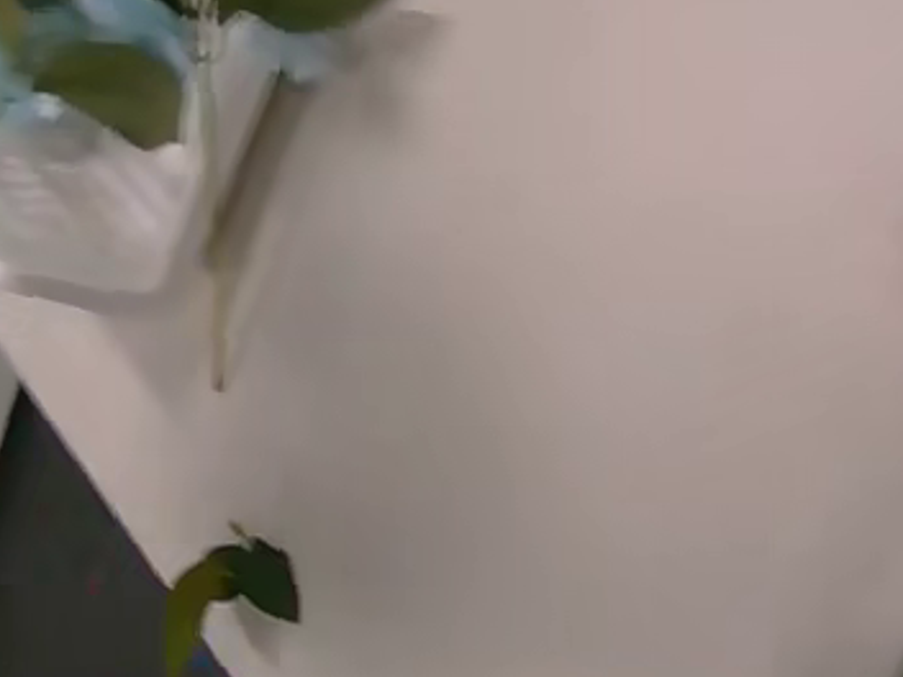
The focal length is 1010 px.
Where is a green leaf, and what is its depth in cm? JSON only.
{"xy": [137, 96], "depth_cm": 65.6}
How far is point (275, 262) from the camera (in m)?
0.596
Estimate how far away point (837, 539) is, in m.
0.356
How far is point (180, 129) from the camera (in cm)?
66.3
